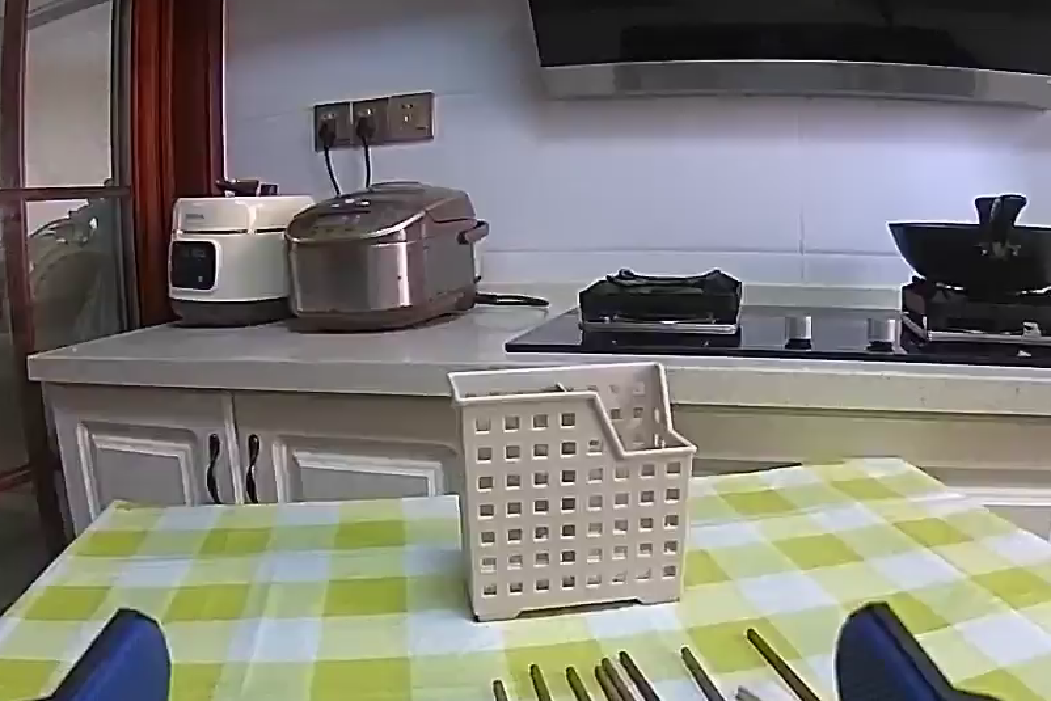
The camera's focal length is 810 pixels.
Query: Considering only the dark wok and the rice cooker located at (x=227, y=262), is the dark wok in the foreground or the background?
Result: the foreground
Query: On a slide of this picture viewed from its reverse side, which way from the dark wok is the rice cooker, left or right?
Result: right
Query: Which way should the gripper drift, left or right, to steer clear of the dark wok?
Result: left
